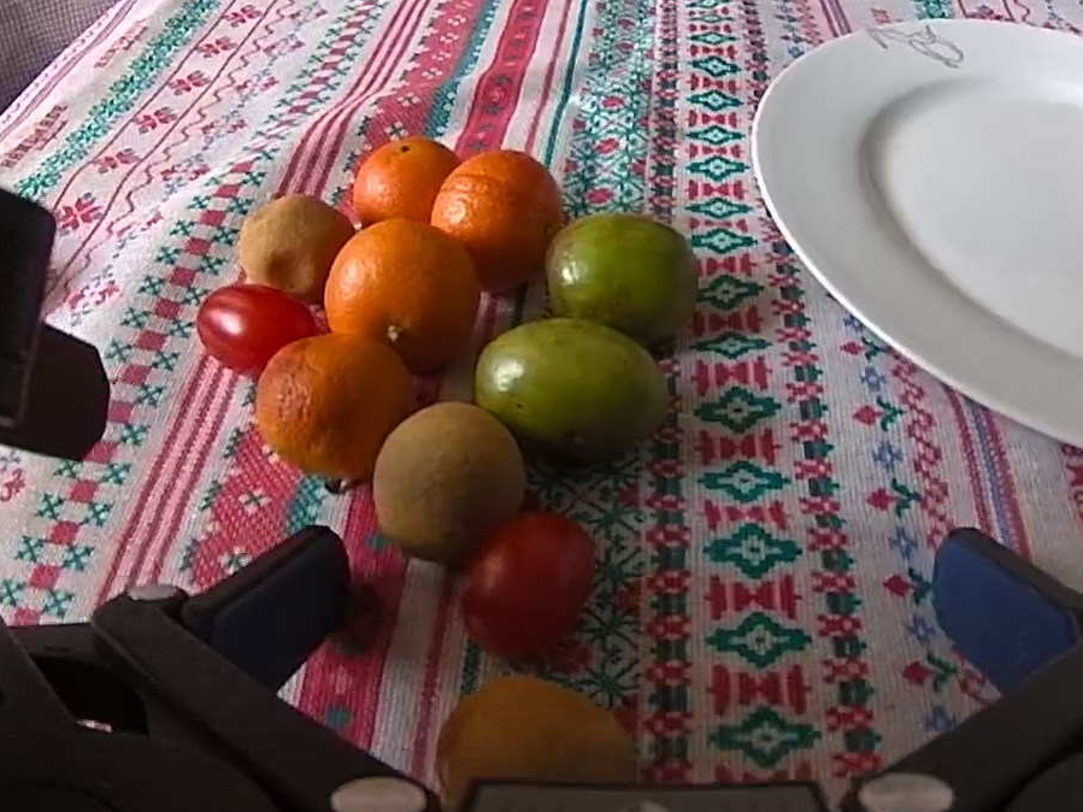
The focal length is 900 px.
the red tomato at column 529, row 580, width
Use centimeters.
1.9 cm
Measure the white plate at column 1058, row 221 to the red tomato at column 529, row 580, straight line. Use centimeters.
17.3 cm
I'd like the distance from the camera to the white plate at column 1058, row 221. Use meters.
0.225 m
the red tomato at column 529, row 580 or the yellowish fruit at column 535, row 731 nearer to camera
the yellowish fruit
